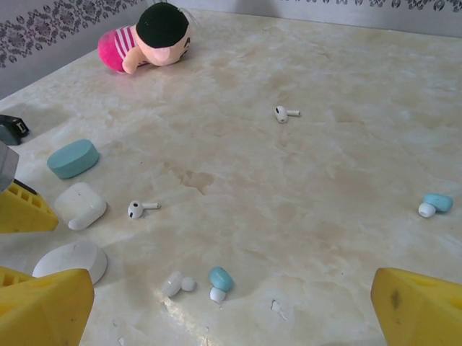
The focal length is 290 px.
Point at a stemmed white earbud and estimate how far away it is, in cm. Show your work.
Pixel: (281, 113)
Opposite edges: (274, 114), (299, 114)
Size in the image = 299 − 274 = 25 px
Physical size ≈ 3.3 cm
Distance from the camera = focal length × physical size / size in the image = 290 × 3.3 / 25 = 38.3 cm
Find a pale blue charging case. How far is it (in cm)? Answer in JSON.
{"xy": [76, 158], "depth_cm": 35.1}
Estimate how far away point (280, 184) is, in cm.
29.8
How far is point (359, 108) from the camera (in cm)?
35.7
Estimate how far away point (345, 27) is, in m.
0.51
